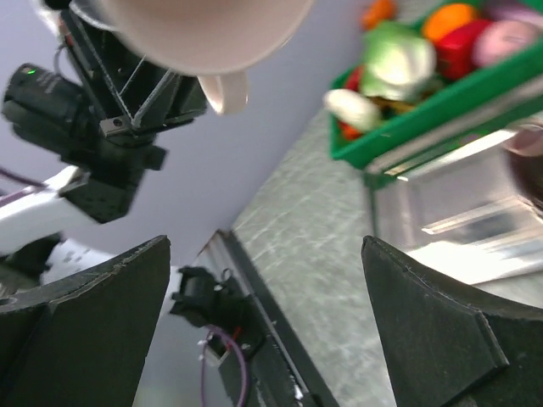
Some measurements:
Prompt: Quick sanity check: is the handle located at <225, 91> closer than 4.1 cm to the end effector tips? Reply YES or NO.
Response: NO

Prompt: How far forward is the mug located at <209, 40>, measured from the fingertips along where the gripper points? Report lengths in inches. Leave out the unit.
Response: 2.0

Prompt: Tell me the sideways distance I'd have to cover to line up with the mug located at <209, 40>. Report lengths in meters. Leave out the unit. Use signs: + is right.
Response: -0.022

